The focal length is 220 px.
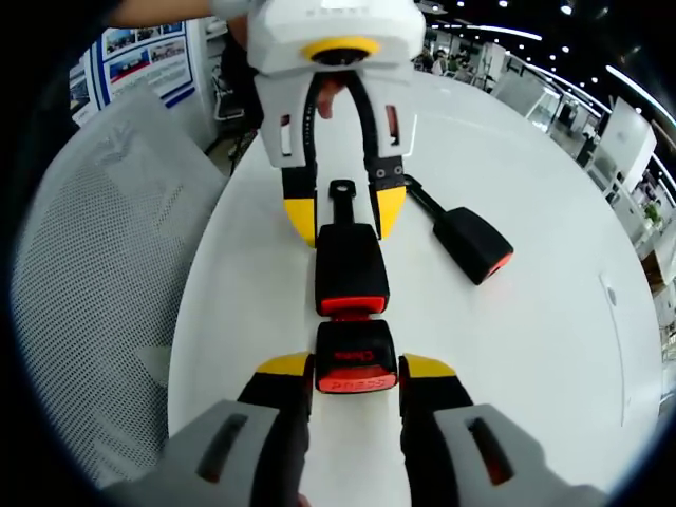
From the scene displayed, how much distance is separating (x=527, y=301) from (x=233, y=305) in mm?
275

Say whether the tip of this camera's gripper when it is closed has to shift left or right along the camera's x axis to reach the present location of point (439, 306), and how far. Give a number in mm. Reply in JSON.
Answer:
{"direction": "right", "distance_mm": 73}

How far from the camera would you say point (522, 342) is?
0.14 metres

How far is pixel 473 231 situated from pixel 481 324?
0.268 ft

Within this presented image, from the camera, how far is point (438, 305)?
0.549 feet

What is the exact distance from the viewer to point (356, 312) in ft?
0.49

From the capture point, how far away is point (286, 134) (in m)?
0.12

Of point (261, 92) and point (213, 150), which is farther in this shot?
point (213, 150)

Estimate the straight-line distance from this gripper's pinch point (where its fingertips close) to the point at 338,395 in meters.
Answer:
0.03

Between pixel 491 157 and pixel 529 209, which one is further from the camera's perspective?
pixel 491 157

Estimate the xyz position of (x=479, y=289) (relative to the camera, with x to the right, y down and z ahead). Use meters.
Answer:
(0.121, 0.030, 0.175)

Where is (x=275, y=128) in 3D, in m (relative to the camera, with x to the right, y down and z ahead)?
(-0.043, -0.078, 0.114)

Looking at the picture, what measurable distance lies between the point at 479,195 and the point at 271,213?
0.849 feet

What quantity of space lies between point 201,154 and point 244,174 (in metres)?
0.07

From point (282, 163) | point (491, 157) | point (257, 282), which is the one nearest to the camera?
point (282, 163)

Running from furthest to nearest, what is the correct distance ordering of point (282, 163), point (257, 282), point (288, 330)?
point (257, 282)
point (288, 330)
point (282, 163)

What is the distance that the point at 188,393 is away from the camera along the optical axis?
4.62 inches

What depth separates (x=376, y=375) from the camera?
0.10 m

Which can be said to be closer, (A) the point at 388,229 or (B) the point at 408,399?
(B) the point at 408,399

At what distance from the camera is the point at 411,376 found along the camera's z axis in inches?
3.32

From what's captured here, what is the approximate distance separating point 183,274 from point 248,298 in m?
0.10

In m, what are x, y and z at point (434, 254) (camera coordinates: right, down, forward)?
(0.083, -0.003, 0.196)

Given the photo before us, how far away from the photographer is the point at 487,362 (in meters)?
0.14

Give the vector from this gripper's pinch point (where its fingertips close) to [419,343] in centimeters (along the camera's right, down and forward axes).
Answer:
(5.1, 0.2, 2.5)

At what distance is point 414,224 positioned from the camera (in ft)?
0.71

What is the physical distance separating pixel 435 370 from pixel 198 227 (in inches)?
10.52

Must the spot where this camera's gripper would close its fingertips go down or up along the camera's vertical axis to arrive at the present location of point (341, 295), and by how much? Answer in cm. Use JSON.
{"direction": "up", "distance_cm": 3.8}
